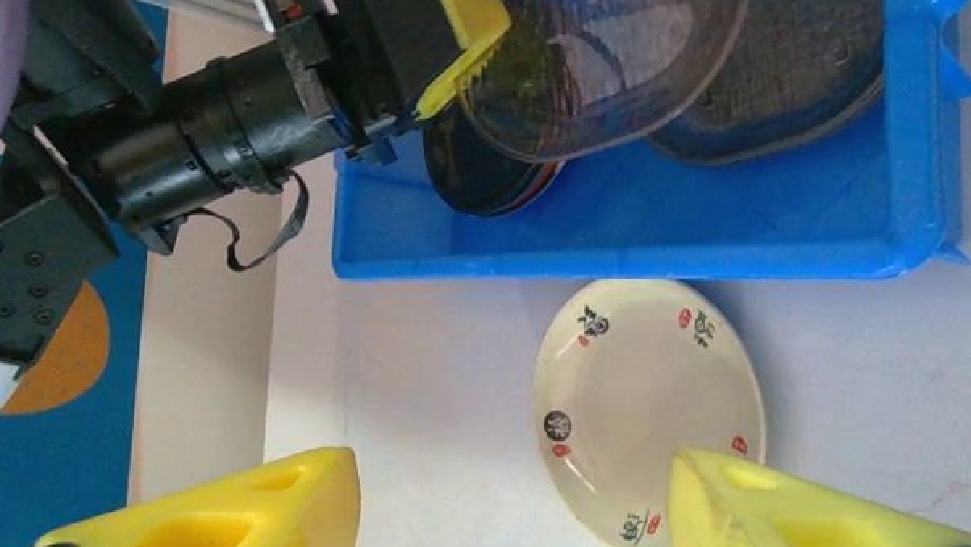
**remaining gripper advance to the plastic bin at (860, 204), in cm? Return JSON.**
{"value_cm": 18.4}

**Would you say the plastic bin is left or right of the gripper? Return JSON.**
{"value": "right"}

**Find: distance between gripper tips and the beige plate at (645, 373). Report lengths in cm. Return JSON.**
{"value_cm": 26.9}

